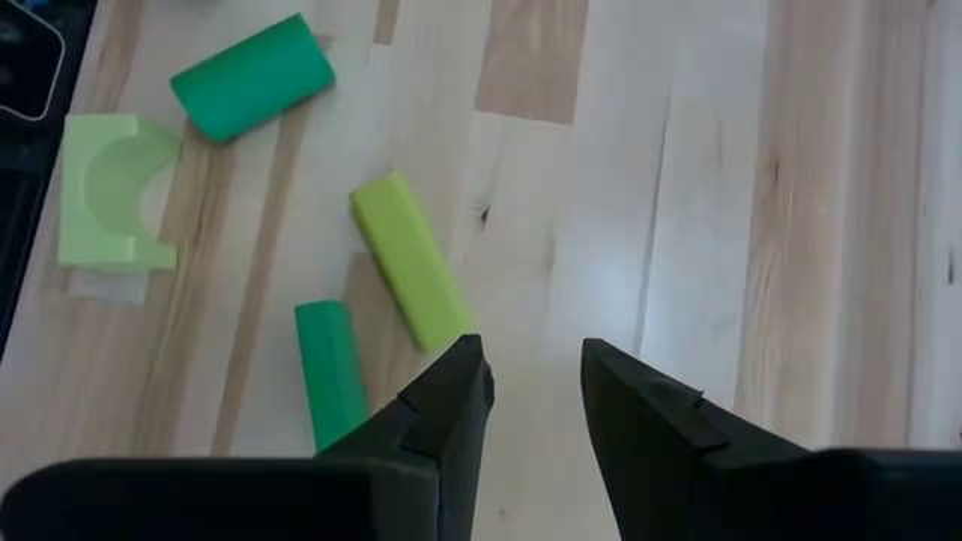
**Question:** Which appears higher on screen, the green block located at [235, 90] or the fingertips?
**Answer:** The green block located at [235, 90].

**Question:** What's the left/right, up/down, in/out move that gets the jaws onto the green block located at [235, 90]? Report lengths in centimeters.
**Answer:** Left: 11.5cm, then up: 5.6cm, then forward: 11.7cm.

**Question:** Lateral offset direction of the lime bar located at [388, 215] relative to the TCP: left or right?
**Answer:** Left.

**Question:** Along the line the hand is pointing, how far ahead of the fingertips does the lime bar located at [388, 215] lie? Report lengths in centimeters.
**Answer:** Approx. 10.4cm.

